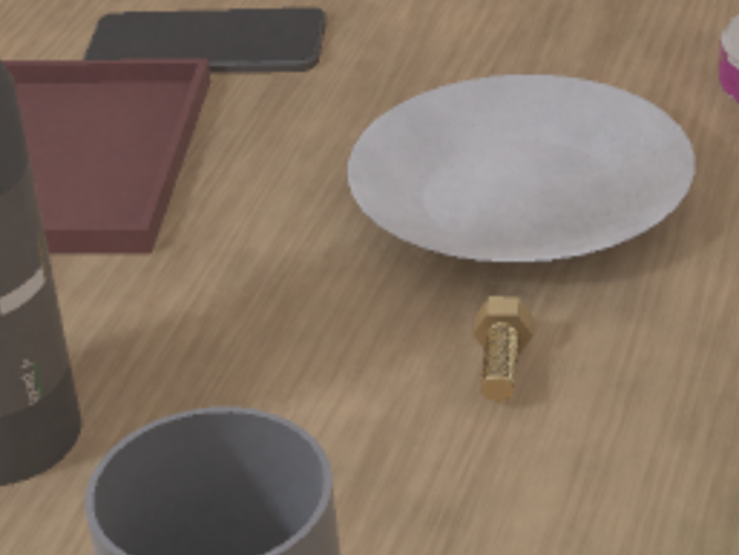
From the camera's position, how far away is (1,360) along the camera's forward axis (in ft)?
2.746

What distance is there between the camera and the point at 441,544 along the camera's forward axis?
82.6 cm

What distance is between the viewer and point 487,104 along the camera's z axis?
42.89 inches

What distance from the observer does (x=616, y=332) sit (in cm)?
93.8

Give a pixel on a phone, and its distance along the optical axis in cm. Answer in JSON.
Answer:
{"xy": [214, 38], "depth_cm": 119.2}

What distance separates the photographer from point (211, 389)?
0.923 metres

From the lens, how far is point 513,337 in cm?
91.3
